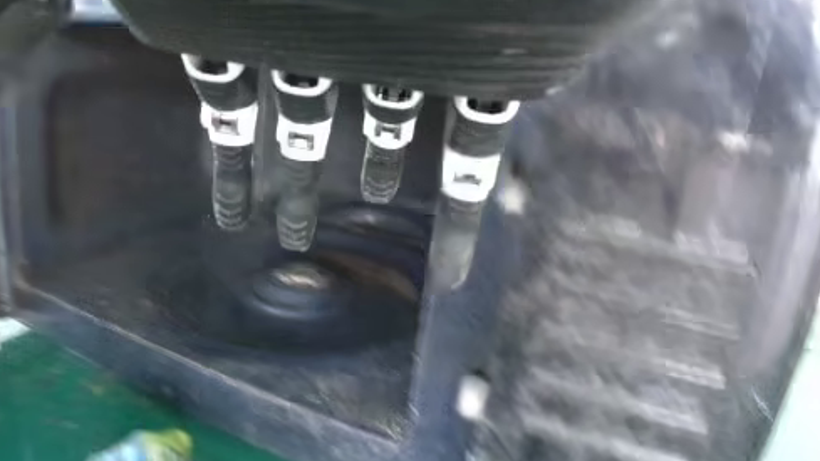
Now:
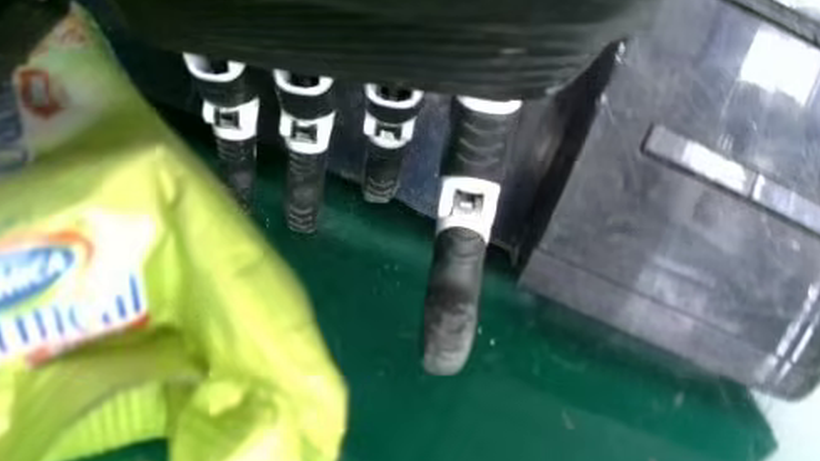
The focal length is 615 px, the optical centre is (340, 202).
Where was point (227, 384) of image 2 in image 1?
out of view
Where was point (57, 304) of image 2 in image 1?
out of view
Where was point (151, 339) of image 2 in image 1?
out of view
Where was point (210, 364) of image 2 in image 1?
out of view
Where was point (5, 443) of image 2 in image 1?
out of view
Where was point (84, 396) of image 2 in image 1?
out of view
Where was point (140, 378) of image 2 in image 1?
out of view
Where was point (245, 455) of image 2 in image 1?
out of view
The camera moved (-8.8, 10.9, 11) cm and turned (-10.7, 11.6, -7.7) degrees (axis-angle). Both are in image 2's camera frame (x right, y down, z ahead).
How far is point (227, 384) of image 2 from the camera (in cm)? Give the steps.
Same point in image 1: out of view, so can't triangulate
Depth ≈ 6.7 cm
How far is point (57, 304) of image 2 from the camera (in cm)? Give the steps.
Same point in image 1: out of view, so can't triangulate
Depth ≈ 6.3 cm
